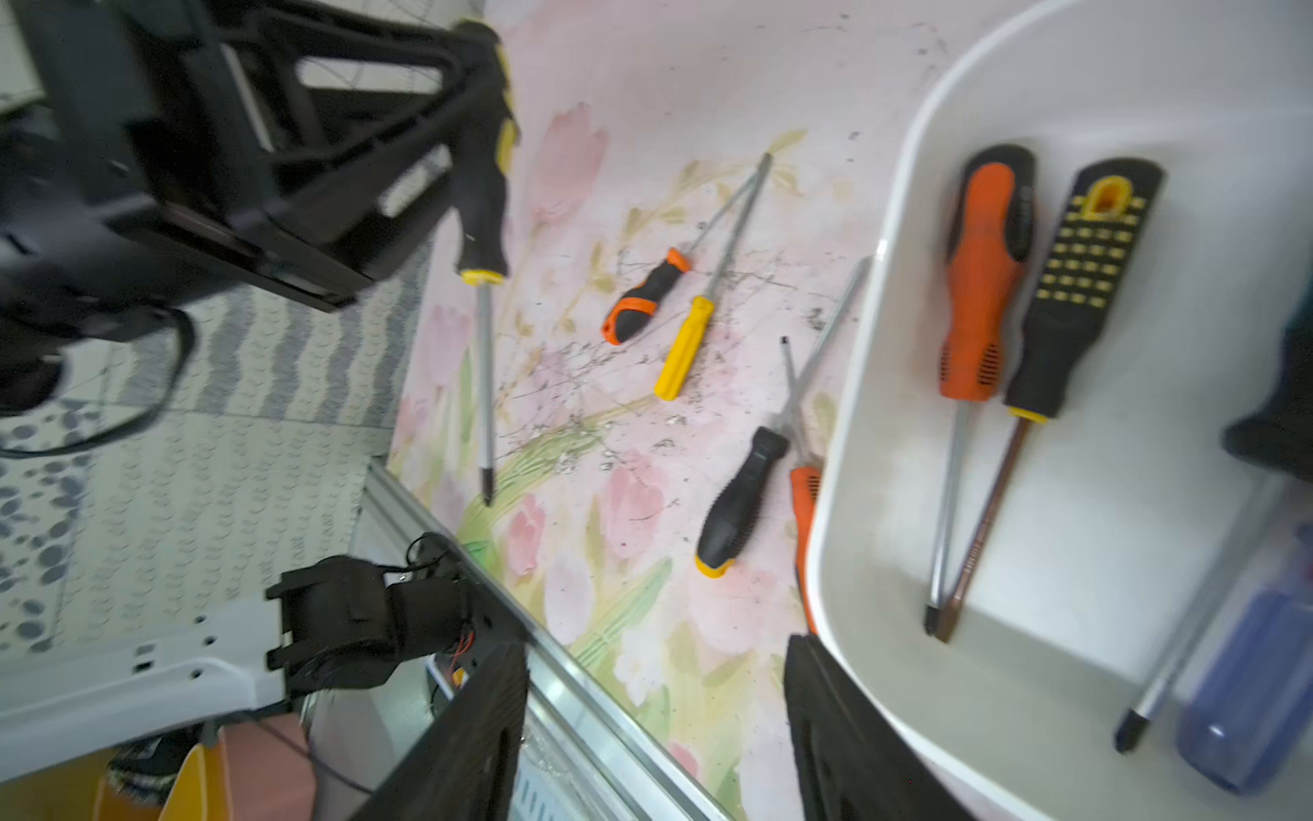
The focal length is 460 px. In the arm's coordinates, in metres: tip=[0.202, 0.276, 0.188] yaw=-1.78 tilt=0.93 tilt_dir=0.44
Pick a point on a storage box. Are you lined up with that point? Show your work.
Storage box: at (887, 371)
Spot straight below the gripper: (842, 593)
Gap right in the picture ≈ 0.024 m
Gap up in the picture ≈ 0.084 m
Picture right, in the arm's axes = (cos(yaw), sin(yaw)) = (cos(-1.78), sin(-1.78)) = (-0.208, -0.978)
Picture up, in the arm's axes = (-sin(yaw), cos(yaw)) = (0.978, -0.208)
Move = gap right × picture right + gap up × picture up = 0.024 × (-0.208, -0.978) + 0.084 × (0.978, -0.208) = (0.077, -0.041) m
Goal = tip + move = (0.202, 0.276) + (0.077, -0.041) = (0.279, 0.235) m
Length of the move = √(0.077² + (-0.041)²) = 0.087 m
Lined up (within 0.02 m)? 0.087 ≥ 0.02, so no
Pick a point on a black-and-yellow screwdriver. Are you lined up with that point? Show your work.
Black-and-yellow screwdriver: at (483, 193)
Spot straight below the gripper: (842, 593)
Gap right in the picture ≈ -0.065 m
Gap up in the picture ≈ 0.126 m
Picture right, in the arm's axes = (cos(yaw), sin(yaw)) = (cos(-1.78), sin(-1.78)) = (-0.208, -0.978)
Picture up, in the arm's axes = (-sin(yaw), cos(yaw)) = (0.978, -0.208)
Move = gap right × picture right + gap up × picture up = -0.065 × (-0.208, -0.978) + 0.126 × (0.978, -0.208) = (0.137, 0.037) m
Goal = tip + move = (0.202, 0.276) + (0.137, 0.037) = (0.339, 0.313) m
Length of the move = √(0.137² + 0.037²) = 0.142 m
Lined up (within 0.02 m)? 0.142 ≥ 0.02, so no
